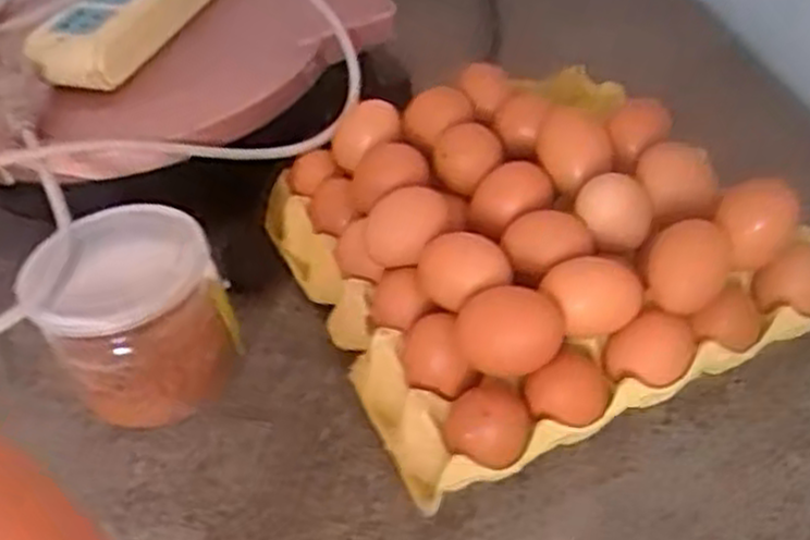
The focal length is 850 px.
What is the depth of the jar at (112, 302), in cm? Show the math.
Opposite edges: (74, 220), (197, 409)
Physical size: about 12.9 cm
Size in pixels = sqrt((197 - 74)^2 + (409 - 220)^2) = 225 px
Depth = focal length * physical size / size in pixels = 850 * 12.9 / 225 = 48.7 cm
